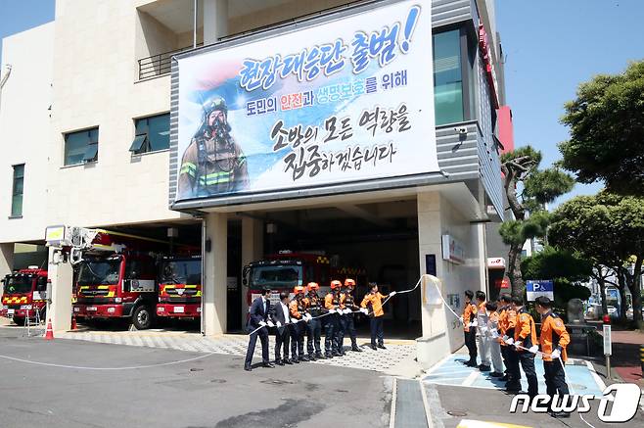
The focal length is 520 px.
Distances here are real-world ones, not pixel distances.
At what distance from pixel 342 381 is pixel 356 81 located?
8.78 metres

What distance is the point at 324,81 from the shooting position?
15953mm

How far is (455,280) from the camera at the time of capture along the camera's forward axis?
1711 centimetres

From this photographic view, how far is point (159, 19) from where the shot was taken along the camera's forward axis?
73.7 feet

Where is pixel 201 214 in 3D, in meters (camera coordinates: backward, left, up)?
(-18.86, 4.35, 0.00)

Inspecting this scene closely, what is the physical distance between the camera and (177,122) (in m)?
18.8

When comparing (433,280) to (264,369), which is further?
(433,280)

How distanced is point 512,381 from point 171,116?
14.6 m

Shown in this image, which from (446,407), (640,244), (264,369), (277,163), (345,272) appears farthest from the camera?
(640,244)

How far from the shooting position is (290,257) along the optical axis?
59.9ft

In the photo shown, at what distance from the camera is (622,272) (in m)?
29.3

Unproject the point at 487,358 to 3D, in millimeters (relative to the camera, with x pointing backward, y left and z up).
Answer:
(-12359, -3912, -3415)

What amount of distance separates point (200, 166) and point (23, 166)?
569 inches

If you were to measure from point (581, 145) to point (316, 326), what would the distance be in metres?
8.43

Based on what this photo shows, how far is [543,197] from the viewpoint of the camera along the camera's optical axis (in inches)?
1143

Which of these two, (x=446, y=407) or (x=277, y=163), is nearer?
(x=446, y=407)

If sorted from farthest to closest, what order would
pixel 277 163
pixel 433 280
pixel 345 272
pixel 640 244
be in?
pixel 640 244 → pixel 345 272 → pixel 277 163 → pixel 433 280

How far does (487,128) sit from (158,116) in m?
12.4

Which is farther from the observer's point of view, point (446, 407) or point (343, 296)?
point (343, 296)

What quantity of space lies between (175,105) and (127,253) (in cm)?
608

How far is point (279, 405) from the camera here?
324 inches

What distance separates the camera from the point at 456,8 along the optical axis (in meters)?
14.4

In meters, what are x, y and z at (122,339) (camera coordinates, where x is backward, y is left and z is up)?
(-17.64, 6.70, -4.22)
